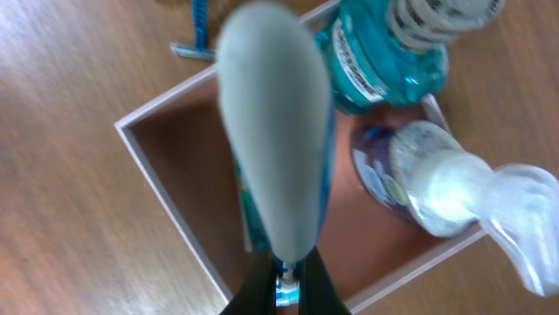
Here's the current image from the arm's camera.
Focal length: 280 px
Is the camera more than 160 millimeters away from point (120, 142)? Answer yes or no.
Yes.
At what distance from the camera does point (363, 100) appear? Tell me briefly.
Approximately 215 millimeters.
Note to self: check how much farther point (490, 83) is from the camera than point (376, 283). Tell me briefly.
About 84 millimeters further away.
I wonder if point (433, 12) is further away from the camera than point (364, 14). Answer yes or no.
No.
